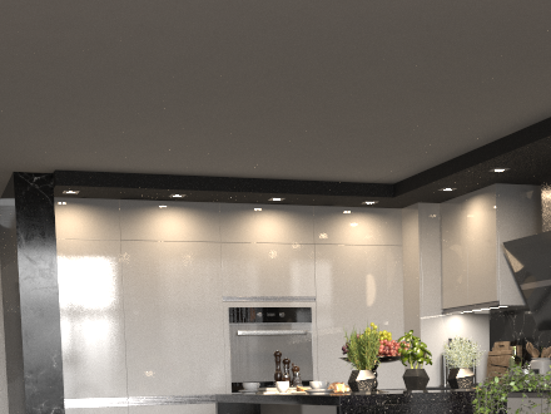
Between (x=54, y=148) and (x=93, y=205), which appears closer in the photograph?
(x=54, y=148)

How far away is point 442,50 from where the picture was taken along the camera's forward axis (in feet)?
16.8

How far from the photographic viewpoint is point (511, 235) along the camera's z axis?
7794 mm

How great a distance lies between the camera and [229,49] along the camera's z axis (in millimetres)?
5045

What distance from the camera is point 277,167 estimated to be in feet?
25.1

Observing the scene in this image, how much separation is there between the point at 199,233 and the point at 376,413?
3.40 metres

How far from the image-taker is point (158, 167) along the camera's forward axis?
757cm

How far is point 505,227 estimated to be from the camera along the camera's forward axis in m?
7.78

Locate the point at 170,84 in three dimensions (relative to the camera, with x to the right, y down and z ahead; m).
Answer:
(-0.49, -0.56, 5.58)

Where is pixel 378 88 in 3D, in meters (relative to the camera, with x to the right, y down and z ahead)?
(0.51, -0.56, 5.71)

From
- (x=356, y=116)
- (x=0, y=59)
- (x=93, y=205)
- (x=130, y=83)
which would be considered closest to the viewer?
(x=0, y=59)

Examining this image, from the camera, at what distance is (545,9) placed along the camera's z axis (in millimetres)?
4589

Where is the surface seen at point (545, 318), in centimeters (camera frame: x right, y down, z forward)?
(186, 74, 755)

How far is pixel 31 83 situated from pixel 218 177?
2543 mm

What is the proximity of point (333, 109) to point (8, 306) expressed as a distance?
136 inches

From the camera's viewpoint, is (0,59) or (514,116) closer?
(0,59)

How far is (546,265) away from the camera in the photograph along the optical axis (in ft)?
24.0

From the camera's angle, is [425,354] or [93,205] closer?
[425,354]

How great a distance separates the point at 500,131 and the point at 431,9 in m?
2.25

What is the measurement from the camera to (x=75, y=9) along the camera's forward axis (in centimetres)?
452

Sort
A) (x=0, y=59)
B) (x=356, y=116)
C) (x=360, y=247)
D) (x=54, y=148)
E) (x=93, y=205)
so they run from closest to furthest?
(x=0, y=59) < (x=356, y=116) < (x=54, y=148) < (x=93, y=205) < (x=360, y=247)

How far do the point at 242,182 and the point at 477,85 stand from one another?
263 centimetres

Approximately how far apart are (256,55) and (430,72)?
0.86m
